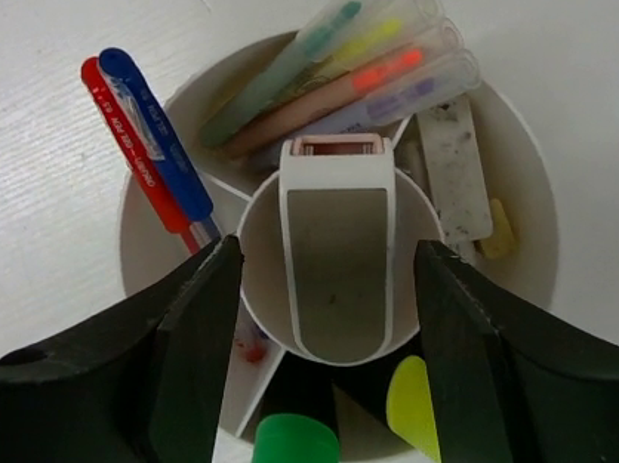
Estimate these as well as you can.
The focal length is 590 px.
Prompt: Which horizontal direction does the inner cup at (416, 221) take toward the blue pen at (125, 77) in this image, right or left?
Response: Left.

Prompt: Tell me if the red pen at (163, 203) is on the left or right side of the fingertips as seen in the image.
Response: Left.

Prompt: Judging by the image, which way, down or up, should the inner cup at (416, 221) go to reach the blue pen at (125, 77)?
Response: Up.

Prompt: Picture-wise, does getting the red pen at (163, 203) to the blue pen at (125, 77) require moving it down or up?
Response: Up.

